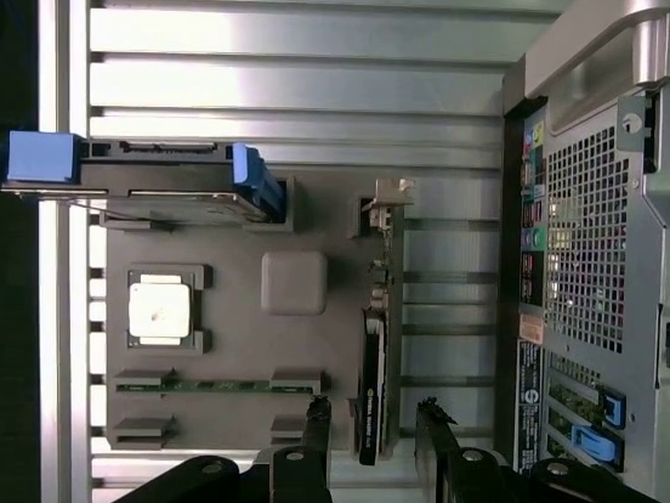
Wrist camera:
<question>How far is the spot at (293, 156) from me, looking through this camera? (Unit: cm)</question>
<answer>Somewhere near 36.3 centimetres.</answer>
<question>Need depth of the holder near (232, 328) from the camera. (Unit: cm)</question>
<answer>Estimated at 35.4 centimetres.</answer>
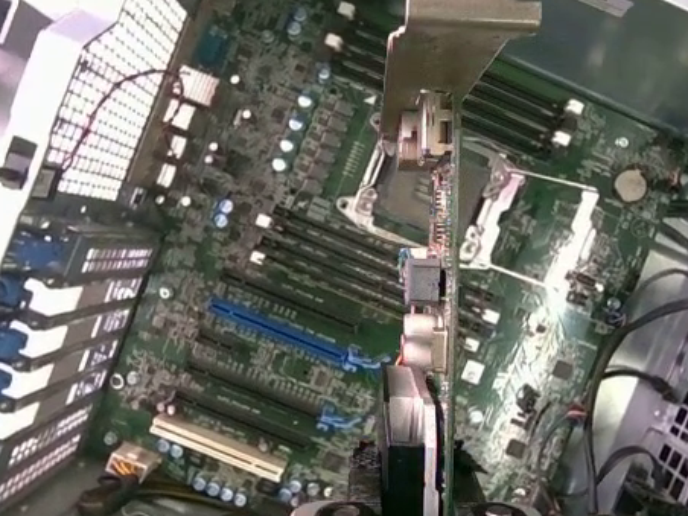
<question>How far is the green motherboard near (264, 215) from me, looking through this camera? (Unit: cm)</question>
<answer>Somewhere near 35.8 centimetres.</answer>
<question>Need depth of the gpu near (413, 416) from the camera. (Unit: cm)</question>
<answer>Estimated at 13.0 centimetres.</answer>
